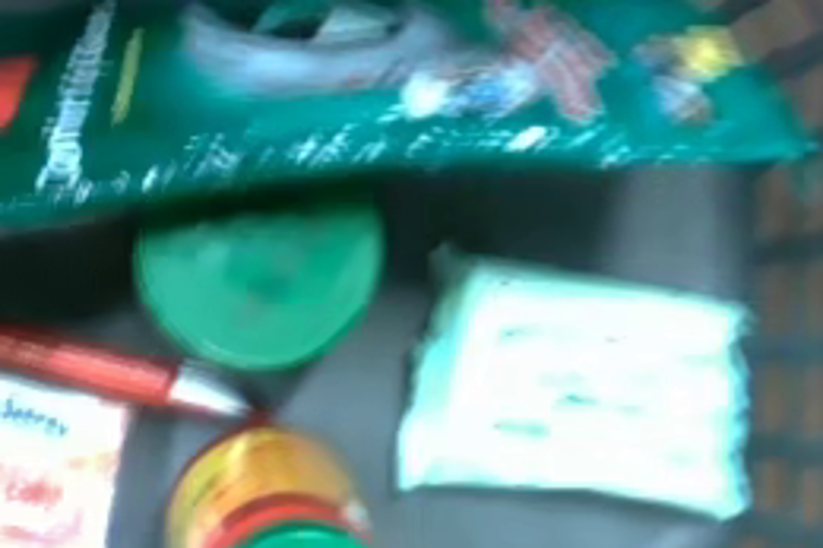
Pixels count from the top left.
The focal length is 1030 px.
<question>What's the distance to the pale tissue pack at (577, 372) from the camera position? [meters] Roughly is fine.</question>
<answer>0.35 meters.</answer>
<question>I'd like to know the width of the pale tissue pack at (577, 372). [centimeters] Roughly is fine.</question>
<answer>7 centimeters.</answer>
